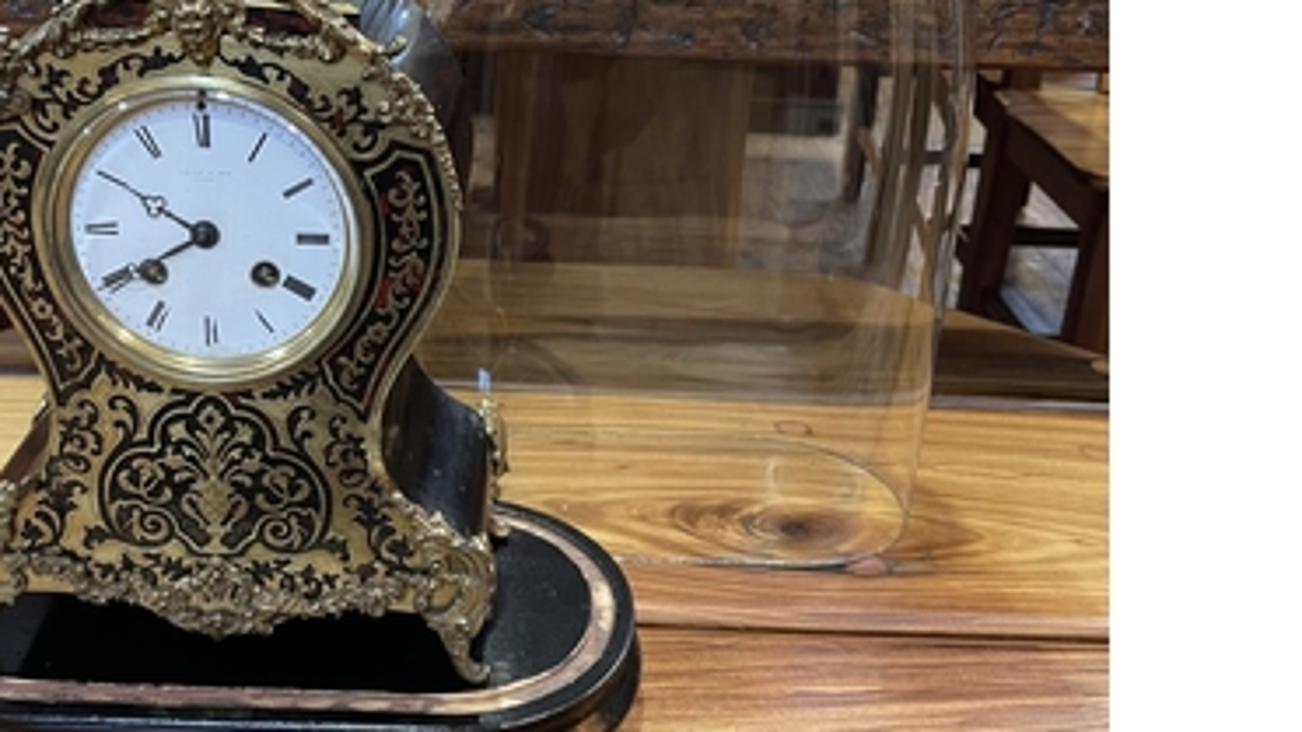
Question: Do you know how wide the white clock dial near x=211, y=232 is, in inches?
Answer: 4 in.

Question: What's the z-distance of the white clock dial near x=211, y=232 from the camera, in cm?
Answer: 72 cm.

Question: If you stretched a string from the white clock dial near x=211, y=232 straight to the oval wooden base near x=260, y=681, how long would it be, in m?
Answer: 0.16 m.

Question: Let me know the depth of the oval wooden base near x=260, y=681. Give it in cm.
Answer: 75 cm.

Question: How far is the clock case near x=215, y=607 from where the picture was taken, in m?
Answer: 0.76 m.

